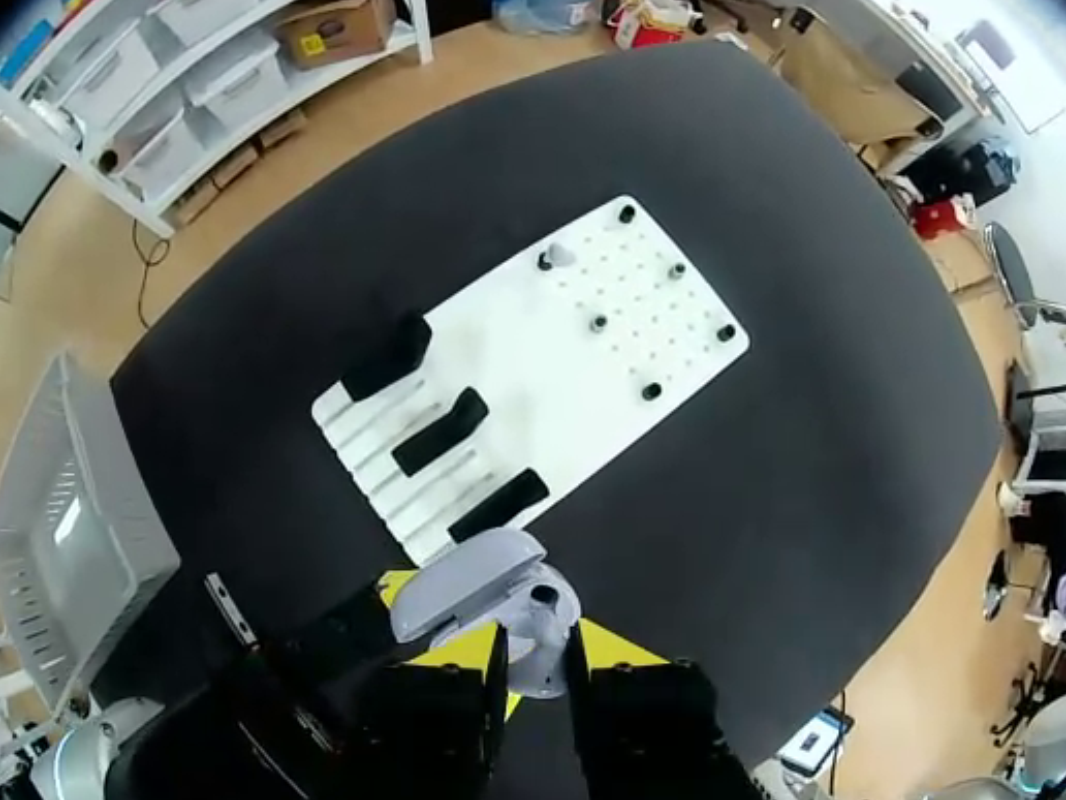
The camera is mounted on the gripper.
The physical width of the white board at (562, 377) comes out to 6.2 inches.
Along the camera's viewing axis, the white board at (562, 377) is 11.6 inches out.
